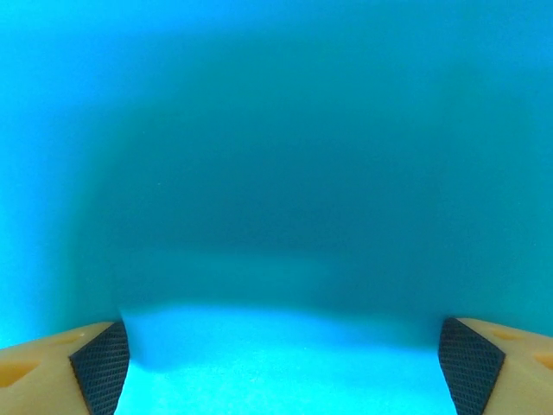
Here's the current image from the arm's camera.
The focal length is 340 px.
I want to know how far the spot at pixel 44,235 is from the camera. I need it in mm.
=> Roughly 85 mm.
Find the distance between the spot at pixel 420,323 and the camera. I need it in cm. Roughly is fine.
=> Estimated at 9 cm.
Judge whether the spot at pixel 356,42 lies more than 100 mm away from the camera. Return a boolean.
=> False
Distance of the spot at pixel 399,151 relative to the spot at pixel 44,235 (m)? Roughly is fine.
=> Estimated: 0.09 m.
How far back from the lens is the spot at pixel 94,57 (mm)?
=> It's roughly 71 mm from the lens.
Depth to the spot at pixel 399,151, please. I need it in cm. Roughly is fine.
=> It's about 8 cm away.
